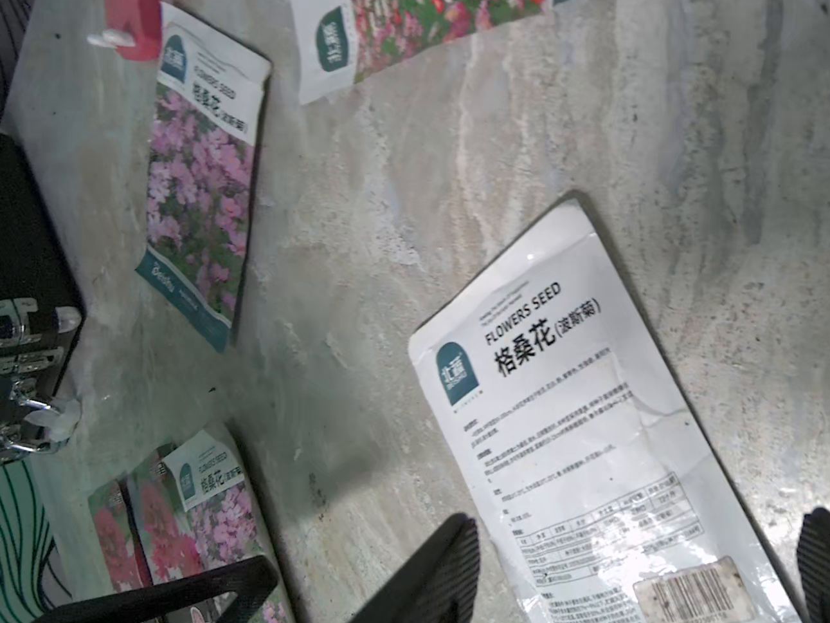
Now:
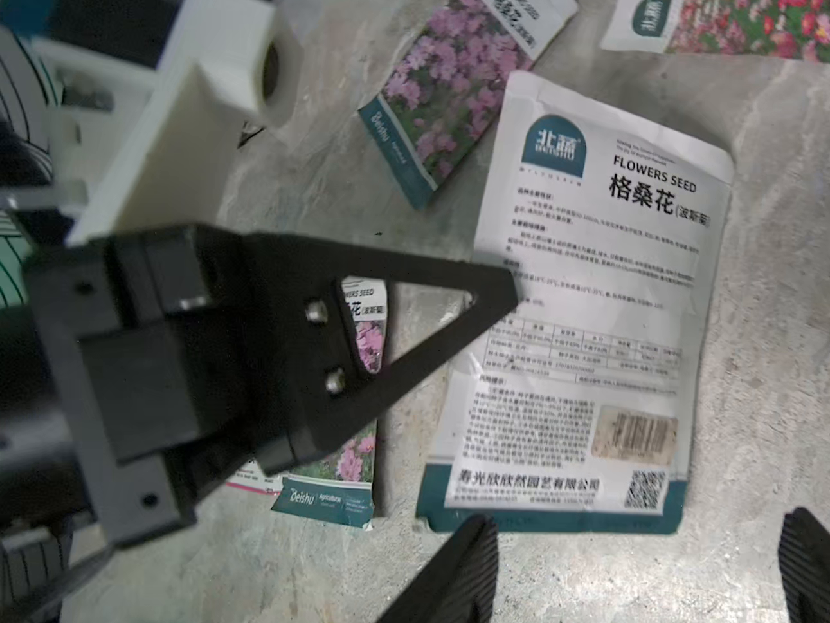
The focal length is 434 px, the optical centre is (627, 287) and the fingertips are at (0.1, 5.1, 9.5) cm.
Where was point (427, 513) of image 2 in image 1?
out of view
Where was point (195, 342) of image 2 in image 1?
out of view
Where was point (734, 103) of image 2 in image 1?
[443, 111]
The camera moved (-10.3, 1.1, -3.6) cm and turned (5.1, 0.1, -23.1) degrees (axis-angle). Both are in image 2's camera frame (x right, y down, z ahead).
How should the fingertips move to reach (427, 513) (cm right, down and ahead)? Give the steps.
Same point in image 1: out of view, so can't triangulate
Depth ≈ 17.0 cm
Right of the camera ≈ -7.9 cm
Down from the camera ≈ 8.3 cm
Offset = (right, down, depth) - fingertips = (-7.9, 8.3, 17.0) - (0.1, 5.1, 9.5) = (-8.0, 3.2, 7.5) cm
If I closed now, would that point be between the fingertips? no
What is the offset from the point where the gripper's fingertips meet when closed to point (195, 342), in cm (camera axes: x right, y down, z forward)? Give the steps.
Same point in image 1: out of view, so can't triangulate
Depth ≈ 10.8 cm
Right of the camera = (x - centre x) · depth / focal length = (195 - 627) · 10.8 / 434 = -10.8 cm
Down from the camera = (y - centre y) · depth / focal length = (342 - 287) · 10.8 / 434 = 1.4 cm
Offset = (right, down, depth) - fingertips = (-10.8, 1.4, 10.8) - (0.1, 5.1, 9.5) = (-10.9, -3.7, 1.3) cm
If I closed now, would that point be between the fingertips? no
